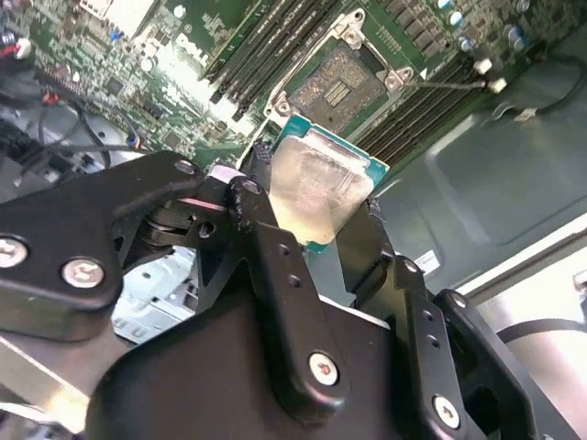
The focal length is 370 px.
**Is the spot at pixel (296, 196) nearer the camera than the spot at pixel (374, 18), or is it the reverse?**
The spot at pixel (296, 196).

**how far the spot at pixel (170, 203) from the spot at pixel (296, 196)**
61 millimeters.

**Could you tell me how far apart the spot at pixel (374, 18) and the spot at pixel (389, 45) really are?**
21 millimeters.

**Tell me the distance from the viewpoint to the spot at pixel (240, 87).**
278 millimeters.

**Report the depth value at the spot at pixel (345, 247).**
151 millimeters.

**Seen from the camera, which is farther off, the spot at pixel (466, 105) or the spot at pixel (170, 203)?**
The spot at pixel (466, 105).

